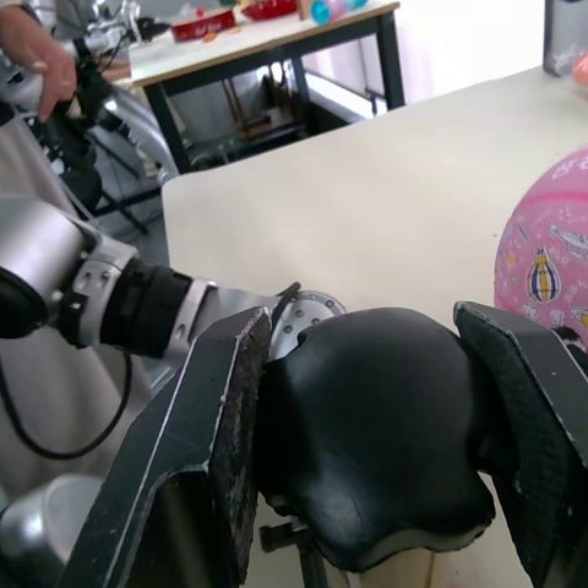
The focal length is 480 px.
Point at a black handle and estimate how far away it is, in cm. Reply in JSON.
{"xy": [368, 447], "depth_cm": 7.1}
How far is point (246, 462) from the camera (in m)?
0.072
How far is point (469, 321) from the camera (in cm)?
8.9
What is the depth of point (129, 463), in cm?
5.9
